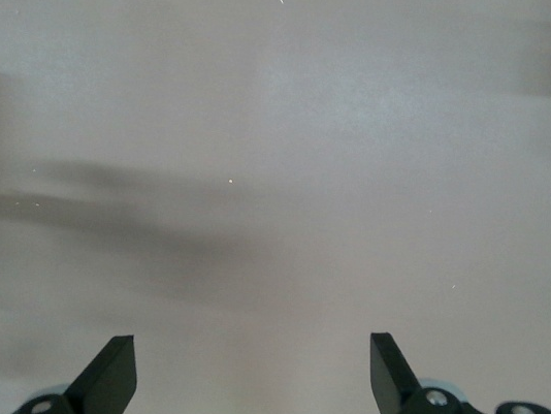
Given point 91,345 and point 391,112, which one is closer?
point 391,112

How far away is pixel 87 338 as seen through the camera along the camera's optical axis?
686 mm

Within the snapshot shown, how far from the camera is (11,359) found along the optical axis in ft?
2.305

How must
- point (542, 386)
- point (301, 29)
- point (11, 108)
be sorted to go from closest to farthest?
point (301, 29) < point (11, 108) < point (542, 386)

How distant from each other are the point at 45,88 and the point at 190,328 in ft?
1.457

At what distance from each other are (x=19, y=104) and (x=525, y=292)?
84.8 cm

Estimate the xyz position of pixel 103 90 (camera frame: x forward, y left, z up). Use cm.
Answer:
(60.4, 26.2, 17.8)

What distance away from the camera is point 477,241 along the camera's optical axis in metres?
0.616

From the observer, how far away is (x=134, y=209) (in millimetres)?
638

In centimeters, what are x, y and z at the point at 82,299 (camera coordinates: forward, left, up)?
(67.3, 32.4, -15.5)

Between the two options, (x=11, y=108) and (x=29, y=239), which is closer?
(x=11, y=108)

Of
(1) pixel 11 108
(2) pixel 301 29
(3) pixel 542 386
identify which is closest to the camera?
(2) pixel 301 29

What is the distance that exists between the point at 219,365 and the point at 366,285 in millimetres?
284

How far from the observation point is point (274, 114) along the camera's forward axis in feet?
1.960

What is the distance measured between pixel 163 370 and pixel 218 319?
136mm

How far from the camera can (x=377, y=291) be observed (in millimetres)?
641

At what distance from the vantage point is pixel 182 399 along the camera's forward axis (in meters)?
0.698

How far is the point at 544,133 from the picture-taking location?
580 millimetres

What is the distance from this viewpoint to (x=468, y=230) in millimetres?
614

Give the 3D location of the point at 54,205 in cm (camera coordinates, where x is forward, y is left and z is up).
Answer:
(64.4, 35.7, 0.2)

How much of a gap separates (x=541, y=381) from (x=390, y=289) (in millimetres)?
298

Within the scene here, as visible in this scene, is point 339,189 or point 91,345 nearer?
point 339,189

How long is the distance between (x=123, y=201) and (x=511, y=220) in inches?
23.87
